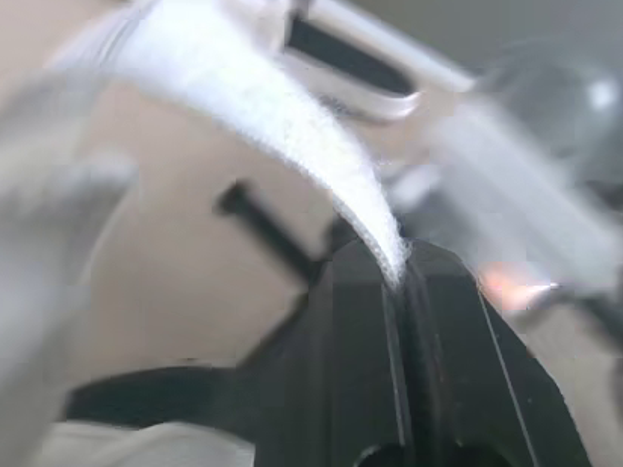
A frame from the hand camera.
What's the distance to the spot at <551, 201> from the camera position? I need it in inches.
I'd estimate 5.9 inches.
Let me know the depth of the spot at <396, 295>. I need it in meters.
About 0.077 meters.
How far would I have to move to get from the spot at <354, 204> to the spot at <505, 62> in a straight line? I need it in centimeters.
Estimated: 17.2 centimeters.
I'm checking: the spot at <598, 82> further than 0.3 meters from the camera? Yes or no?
No.
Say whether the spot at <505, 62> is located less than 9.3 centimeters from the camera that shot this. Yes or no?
No.
